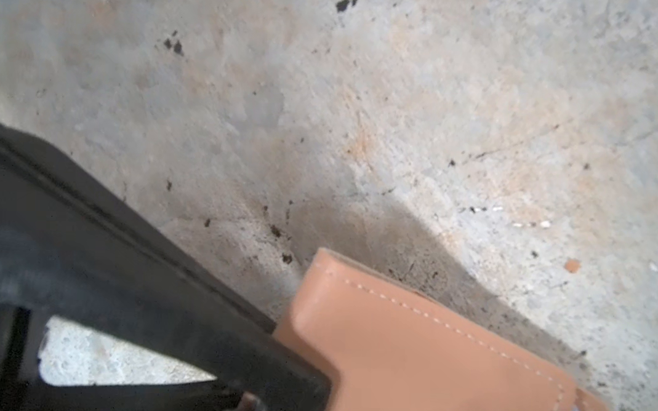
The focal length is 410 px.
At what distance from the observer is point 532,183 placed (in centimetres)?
10.8

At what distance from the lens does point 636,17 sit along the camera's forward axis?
0.104 metres

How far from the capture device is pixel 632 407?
89 millimetres

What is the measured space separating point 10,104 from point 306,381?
0.174 metres

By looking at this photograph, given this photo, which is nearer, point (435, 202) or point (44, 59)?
point (435, 202)

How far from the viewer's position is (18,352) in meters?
0.079

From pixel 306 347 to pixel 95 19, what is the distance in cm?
15.3

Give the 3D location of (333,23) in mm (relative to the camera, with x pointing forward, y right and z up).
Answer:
(140, 3, 53)

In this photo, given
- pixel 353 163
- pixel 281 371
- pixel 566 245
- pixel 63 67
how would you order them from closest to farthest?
pixel 281 371
pixel 566 245
pixel 353 163
pixel 63 67

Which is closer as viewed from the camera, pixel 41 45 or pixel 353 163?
pixel 353 163

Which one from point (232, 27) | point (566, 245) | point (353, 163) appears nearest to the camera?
point (566, 245)

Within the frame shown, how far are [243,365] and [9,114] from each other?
0.547 ft

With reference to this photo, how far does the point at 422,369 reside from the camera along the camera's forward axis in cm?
8.7

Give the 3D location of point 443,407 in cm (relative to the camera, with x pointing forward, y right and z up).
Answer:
(8.6, 2.6, -4.2)

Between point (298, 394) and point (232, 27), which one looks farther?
point (232, 27)

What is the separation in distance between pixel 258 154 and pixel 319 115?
0.024 metres

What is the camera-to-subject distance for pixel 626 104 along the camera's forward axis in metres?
0.102

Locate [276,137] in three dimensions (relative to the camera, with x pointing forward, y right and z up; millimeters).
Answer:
(141, -15, 20)

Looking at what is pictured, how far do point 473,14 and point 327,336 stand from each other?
96 mm

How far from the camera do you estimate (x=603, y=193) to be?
0.100m

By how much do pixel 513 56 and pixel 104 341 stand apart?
0.528 ft

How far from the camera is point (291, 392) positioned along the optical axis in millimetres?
83

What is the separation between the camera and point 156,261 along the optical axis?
79mm
